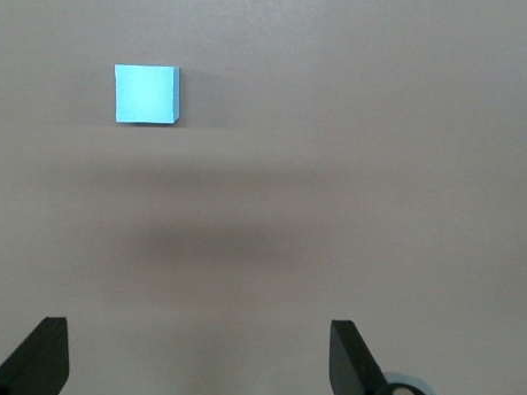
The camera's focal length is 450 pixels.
| the blue block grasp width | 0.067 m. |
